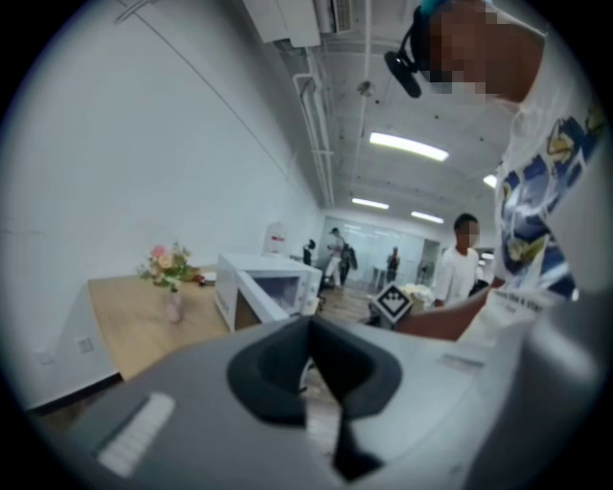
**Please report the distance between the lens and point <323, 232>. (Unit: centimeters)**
Roughly 558.9 cm.

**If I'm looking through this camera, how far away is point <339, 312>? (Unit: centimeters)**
Maybe 241.7 cm.

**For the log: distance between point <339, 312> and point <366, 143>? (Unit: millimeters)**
Close to 3742 mm.

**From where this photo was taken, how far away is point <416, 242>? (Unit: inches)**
That's 180.9 in.

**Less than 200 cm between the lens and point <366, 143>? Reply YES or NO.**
NO

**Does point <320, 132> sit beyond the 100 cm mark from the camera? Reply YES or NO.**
YES

